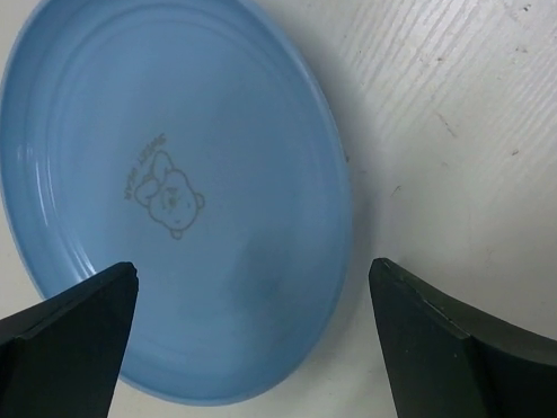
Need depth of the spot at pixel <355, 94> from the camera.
Around 16.8 cm
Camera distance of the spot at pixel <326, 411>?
Around 20.8 cm
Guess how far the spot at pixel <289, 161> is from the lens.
Around 18.1 cm
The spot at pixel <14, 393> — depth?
Around 7.7 cm
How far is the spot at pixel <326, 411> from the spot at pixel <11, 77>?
Around 22.4 cm
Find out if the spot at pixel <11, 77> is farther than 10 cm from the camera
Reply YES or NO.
YES
